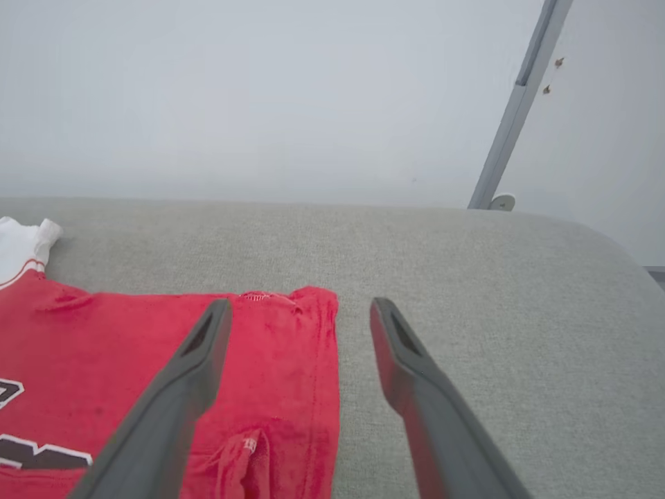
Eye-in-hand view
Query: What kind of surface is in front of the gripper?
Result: It is a flat grey surface with a rounded corner.
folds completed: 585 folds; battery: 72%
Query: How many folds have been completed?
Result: 585 folds
Query: distance between the grey metal post at 508,118 and the point at 197,91?
Result: 47.3 centimetres
Query: depth of pixel 116,258
Result: 31.5 centimetres
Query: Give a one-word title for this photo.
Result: Laundry
Query: Distance of the grey metal post at 508,118 from camera < 100 centimetres?
Result: yes
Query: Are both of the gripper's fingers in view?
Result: Yes, both fingers can be seen.
